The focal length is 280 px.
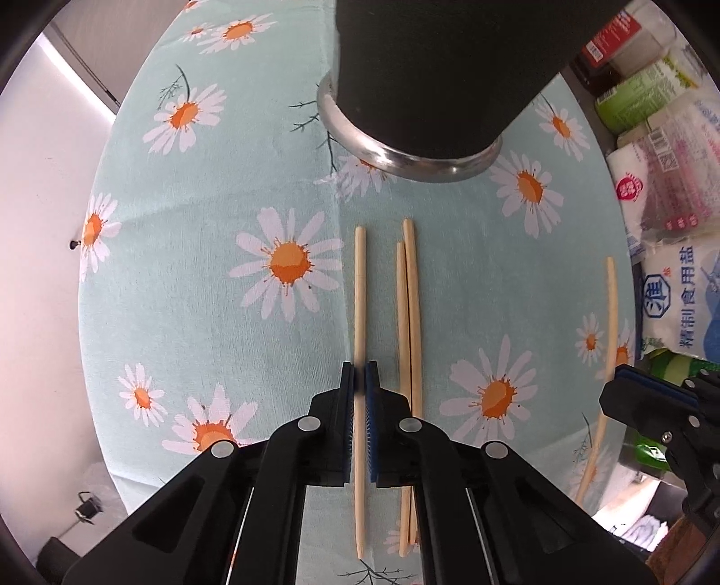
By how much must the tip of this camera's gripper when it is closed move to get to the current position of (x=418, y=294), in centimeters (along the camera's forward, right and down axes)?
(0.3, 2.8, -3.8)

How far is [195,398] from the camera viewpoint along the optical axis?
0.392 ft

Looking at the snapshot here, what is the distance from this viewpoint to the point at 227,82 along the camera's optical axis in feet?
0.420

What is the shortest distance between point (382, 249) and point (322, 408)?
7.9cm

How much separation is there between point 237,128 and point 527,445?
0.863ft

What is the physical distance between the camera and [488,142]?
0.118 metres

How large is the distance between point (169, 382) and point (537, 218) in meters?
0.235

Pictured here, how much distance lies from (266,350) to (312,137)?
11.5 cm

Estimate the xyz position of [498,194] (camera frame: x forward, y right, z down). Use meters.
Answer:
(0.142, 0.081, -0.063)

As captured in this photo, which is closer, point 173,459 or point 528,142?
point 173,459

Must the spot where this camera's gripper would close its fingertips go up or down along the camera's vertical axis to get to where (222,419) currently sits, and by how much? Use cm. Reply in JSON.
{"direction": "down", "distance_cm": 2.6}

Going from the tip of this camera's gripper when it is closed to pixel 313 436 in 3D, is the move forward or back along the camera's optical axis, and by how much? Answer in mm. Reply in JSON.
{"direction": "back", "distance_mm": 55}

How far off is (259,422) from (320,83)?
0.648ft

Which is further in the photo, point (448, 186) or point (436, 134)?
point (448, 186)

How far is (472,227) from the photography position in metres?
0.139

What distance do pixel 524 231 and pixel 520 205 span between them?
0.055ft

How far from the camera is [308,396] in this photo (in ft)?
0.414

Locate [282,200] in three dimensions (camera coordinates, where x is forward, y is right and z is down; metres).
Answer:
(0.129, -0.040, -0.050)

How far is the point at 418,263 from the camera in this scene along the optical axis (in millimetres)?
135

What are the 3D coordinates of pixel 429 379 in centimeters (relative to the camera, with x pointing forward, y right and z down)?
(13.3, 3.4, 3.9)

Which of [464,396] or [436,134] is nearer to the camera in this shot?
[436,134]

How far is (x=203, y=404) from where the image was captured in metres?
0.120

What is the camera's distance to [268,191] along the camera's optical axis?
0.421 feet

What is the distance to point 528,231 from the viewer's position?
14.3cm

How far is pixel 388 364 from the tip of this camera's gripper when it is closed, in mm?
14
